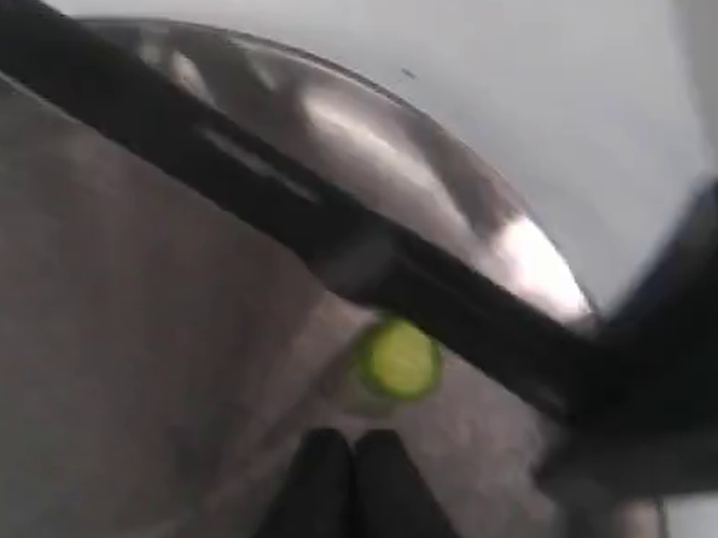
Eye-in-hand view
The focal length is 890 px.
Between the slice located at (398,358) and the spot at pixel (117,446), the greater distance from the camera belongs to the slice located at (398,358).
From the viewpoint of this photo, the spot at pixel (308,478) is 10.0 cm away.
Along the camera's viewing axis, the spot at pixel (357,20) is 30.4 cm out.
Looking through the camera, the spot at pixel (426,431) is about 24.9 cm away.
